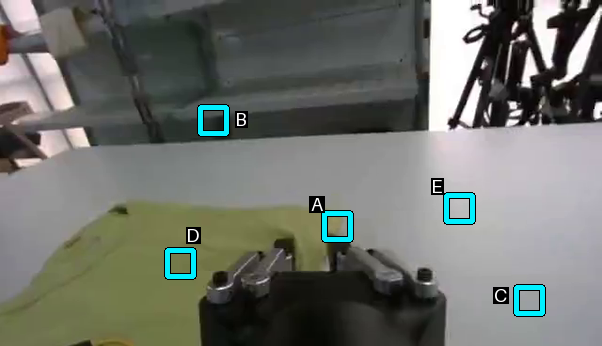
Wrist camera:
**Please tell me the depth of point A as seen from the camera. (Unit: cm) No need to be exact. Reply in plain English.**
29 cm or so.

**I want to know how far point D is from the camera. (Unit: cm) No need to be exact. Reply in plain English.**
Around 29 cm.

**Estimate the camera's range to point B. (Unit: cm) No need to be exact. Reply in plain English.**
Its depth is about 150 cm.

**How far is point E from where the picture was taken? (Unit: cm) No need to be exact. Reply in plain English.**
About 29 cm.

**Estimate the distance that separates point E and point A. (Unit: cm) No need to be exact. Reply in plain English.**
Around 12 cm.

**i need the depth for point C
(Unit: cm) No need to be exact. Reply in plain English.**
20 cm.

